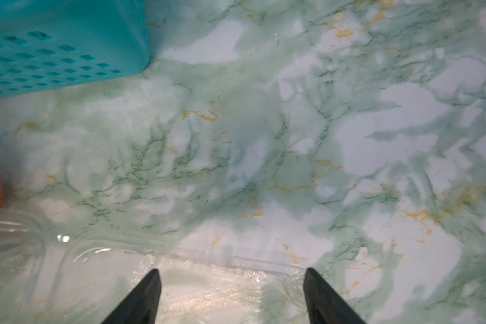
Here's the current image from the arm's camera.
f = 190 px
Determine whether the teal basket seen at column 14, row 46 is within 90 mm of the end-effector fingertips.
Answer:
No
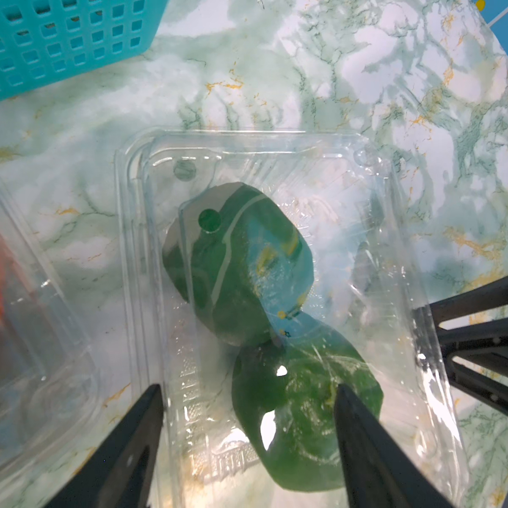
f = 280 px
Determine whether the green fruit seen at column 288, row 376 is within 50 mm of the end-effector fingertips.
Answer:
Yes
